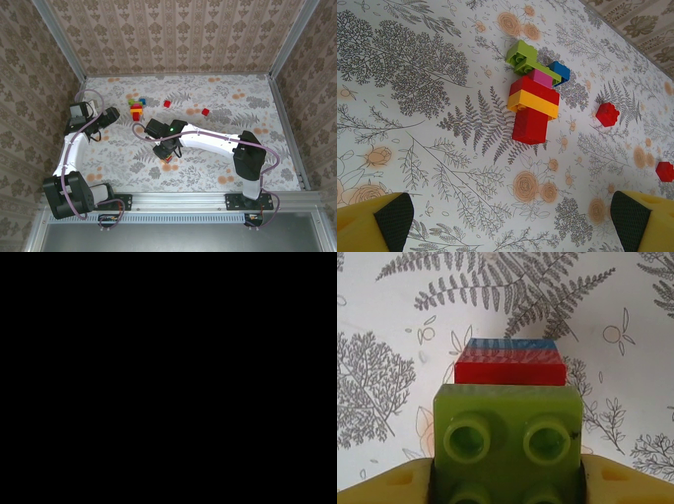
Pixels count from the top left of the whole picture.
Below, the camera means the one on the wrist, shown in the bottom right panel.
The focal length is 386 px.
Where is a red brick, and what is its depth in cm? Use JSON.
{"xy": [510, 365], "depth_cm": 10.4}
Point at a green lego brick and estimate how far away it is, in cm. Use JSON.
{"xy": [508, 466], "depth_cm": 8.2}
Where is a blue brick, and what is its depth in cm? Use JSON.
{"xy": [513, 344], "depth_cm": 13.0}
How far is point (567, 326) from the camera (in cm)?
18.3
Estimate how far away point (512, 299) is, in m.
0.182
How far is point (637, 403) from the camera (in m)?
0.188
